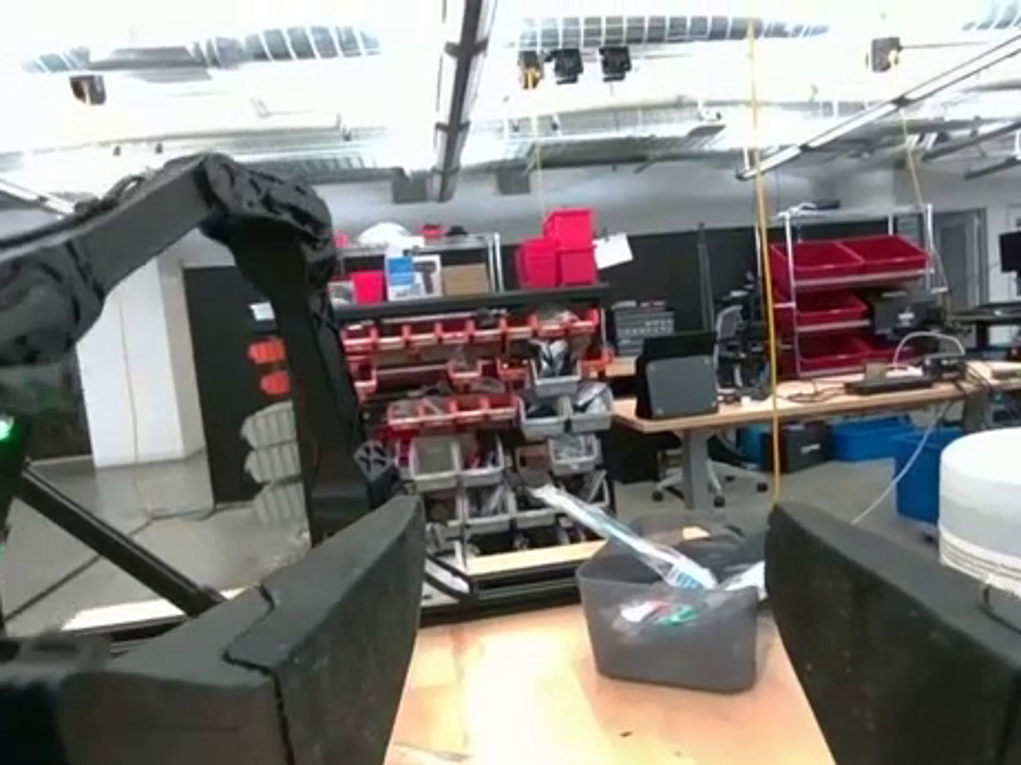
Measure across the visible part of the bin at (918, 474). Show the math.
True size: about 39.7 cm
Edge pixels: (906, 516), (928, 432)
Size in the image = sqrt((928 - 906)^2 + (516 - 432)^2) = 87 px
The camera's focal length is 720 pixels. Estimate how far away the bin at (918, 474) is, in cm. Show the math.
Depth = focal length * true size / size in the image = 720 * 39.7 / 87 = 328.6 cm
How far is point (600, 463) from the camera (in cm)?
238.8
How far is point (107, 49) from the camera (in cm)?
346.7
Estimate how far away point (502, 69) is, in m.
4.124
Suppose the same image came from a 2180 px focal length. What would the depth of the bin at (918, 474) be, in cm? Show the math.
Depth = focal length * true size / size in the image = 2180 * 39.7 / 87 = 994.8 cm
